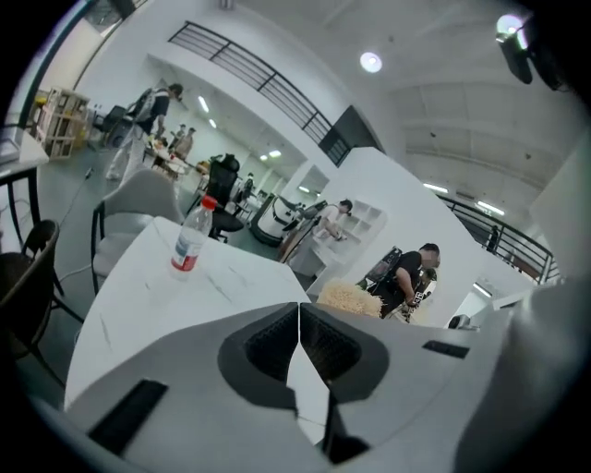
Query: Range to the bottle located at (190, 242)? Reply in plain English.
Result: Somewhere near 27 cm.
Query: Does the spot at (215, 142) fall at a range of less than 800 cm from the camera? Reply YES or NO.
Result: YES
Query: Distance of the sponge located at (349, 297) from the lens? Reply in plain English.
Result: Roughly 13 cm from the viewpoint.
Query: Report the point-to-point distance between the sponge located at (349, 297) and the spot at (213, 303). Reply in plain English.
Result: Just about 35 cm.
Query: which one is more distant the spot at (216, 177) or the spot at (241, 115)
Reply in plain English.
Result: The spot at (241, 115).
